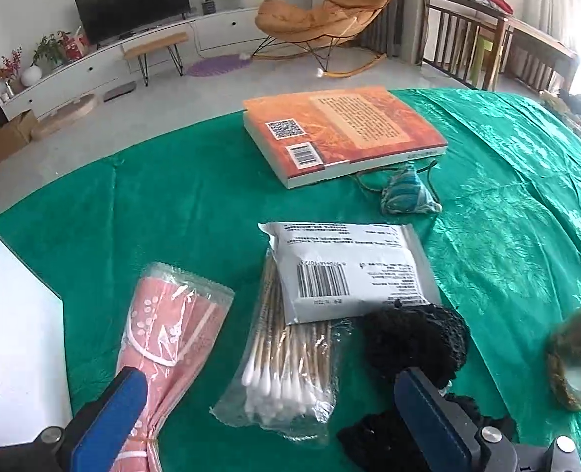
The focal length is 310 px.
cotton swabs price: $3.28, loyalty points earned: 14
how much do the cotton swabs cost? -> the cotton swabs cost $3.28.
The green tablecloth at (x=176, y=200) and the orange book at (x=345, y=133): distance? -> 18.8cm
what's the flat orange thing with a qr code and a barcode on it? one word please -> book
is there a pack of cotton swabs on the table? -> yes, there's a clear pack of cotton swabs on the table.
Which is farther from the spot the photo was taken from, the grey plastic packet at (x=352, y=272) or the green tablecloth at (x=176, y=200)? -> the green tablecloth
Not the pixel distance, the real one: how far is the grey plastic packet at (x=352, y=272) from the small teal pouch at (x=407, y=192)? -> 10.1cm
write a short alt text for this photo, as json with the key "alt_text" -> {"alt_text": "assorted small items on a green tablecloth in a living room"}
